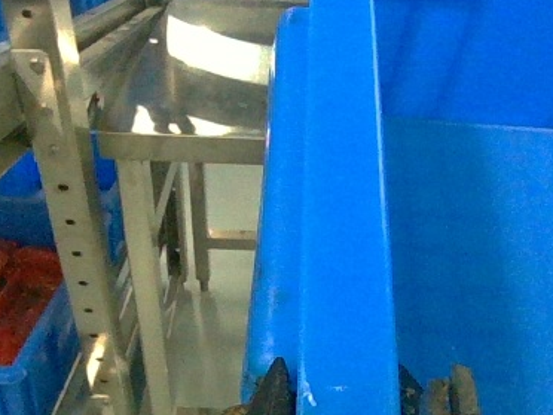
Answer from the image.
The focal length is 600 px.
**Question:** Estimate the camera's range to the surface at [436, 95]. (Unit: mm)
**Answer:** About 307 mm

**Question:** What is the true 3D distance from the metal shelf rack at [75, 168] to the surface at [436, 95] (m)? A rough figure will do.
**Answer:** About 0.50 m

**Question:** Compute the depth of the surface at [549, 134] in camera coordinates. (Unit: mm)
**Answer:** About 325 mm

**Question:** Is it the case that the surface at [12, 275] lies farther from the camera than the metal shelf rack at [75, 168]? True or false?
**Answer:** True

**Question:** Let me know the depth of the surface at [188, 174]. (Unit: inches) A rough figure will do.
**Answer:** About 55 in

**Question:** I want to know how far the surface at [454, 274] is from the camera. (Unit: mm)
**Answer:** About 275 mm

